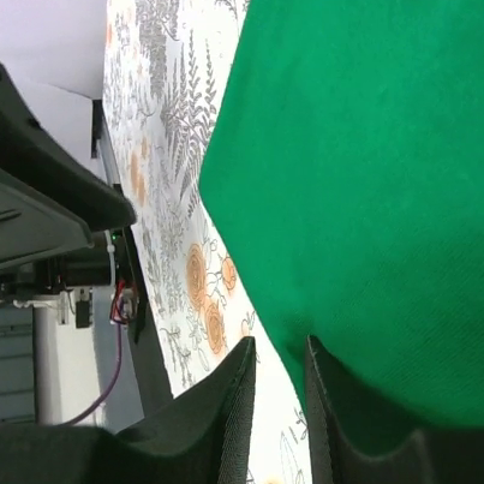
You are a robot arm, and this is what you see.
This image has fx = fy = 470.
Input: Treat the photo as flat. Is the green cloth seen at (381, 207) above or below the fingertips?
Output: Above.
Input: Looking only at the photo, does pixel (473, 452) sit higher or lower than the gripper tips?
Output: Lower.
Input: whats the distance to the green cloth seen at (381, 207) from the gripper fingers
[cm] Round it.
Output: Around 6 centimeters.
